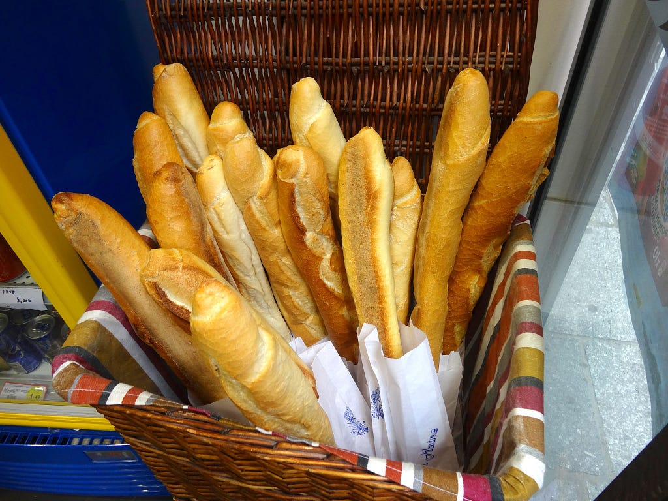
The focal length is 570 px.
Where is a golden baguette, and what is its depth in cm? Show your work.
Pixel: (448, 199)
Endpoints: (438, 368), (472, 72)
Span in pixels = sqrt((472 - 438)**2 + (368 - 72)**2) = 298 px
True span ~ 33.5 cm
Distance from the camera = focal length * true span / span in pixels = 570 * 33.5 / 298 = 64.1 cm
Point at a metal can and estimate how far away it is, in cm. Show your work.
Pixel: (44, 335)
Endpoints: (36, 316), (53, 361)
Span in pixels = sqrt((53 - 36)**2 + (361 - 316)**2) = 48 px
True span ~ 8.3 cm
Distance from the camera = focal length * true span / span in pixels = 570 * 8.3 / 48 = 98.6 cm
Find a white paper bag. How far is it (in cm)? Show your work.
Pixel: (408, 401)
Endpoints: (372, 327), (434, 467)
Span in pixels = sqrt((434 - 372)**2 + (467 - 327)**2) = 153 px
True span ~ 17.0 cm
Distance from the camera = focal length * true span / span in pixels = 570 * 17.0 / 153 = 63.3 cm
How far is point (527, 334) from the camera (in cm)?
56.5
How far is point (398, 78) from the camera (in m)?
0.68
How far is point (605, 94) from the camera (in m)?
0.73
